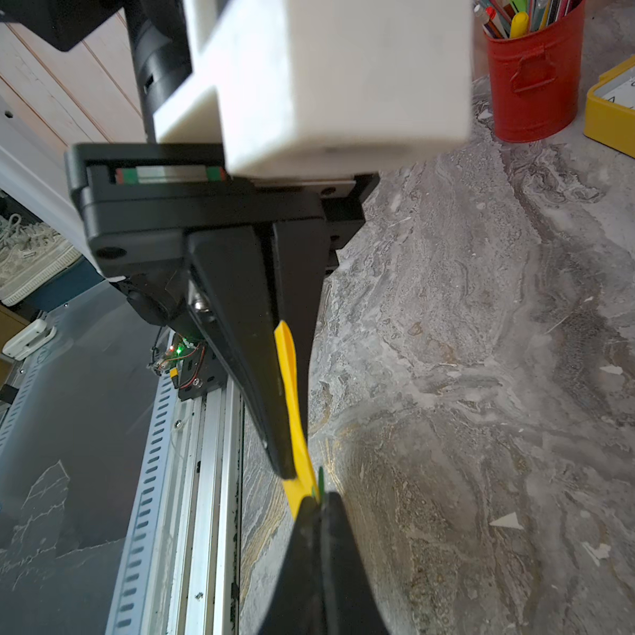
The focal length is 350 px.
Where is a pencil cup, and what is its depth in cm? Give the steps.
Pixel: (532, 62)
Edge pixels: (489, 68), (580, 73)
Span in pixels = √((580 − 489)² + (73 − 68)²) = 91 px
Physical span ≈ 9.6 cm
Depth = focal length × physical span / span in pixels = 350 × 9.6 / 91 = 36.9 cm
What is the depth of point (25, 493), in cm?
50.4
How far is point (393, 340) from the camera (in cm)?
36.9
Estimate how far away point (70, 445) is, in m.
0.516
